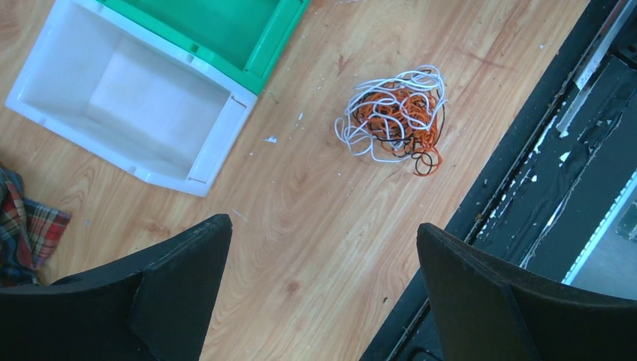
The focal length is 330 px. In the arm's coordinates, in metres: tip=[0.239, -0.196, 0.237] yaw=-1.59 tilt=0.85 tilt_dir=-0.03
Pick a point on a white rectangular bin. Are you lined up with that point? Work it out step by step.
White rectangular bin: pixel (113, 88)
Spot straight below the gripper: (323, 195)
Error right in the picture ~ -0.236 m
Error up in the picture ~ 0.115 m
Picture right, in the arm's axes = (cos(yaw), sin(yaw)) = (cos(-1.59), sin(-1.59)) = (-0.019, -1.000)
Picture up, in the arm's axes = (-sin(yaw), cos(yaw)) = (1.000, -0.019)
Move = error right * picture right + error up * picture up = -0.236 * (-0.019, -1.000) + 0.115 * (1.000, -0.019) = (0.119, 0.234) m
New position = tip + move = (0.239, -0.196) + (0.119, 0.234) = (0.358, 0.038) m
Length of the move = sqrt(0.119**2 + 0.234**2) = 0.263 m
Lined up (within 0.02 m)? 0.263 >= 0.02, so no
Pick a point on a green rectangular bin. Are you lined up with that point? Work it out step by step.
Green rectangular bin: pixel (233, 31)
Spot straight below the gripper: (323, 195)
Error right in the picture ~ -0.103 m
Error up in the picture ~ 0.180 m
Picture right, in the arm's axes = (cos(yaw), sin(yaw)) = (cos(-1.59), sin(-1.59)) = (-0.019, -1.000)
Picture up, in the arm's axes = (-sin(yaw), cos(yaw)) = (1.000, -0.019)
Move = error right * picture right + error up * picture up = -0.103 * (-0.019, -1.000) + 0.180 * (1.000, -0.019) = (0.182, 0.100) m
New position = tip + move = (0.239, -0.196) + (0.182, 0.100) = (0.421, -0.096) m
Length of the move = sqrt(0.182**2 + 0.100**2) = 0.208 m
Lined up (within 0.02 m)? 0.208 >= 0.02, so no
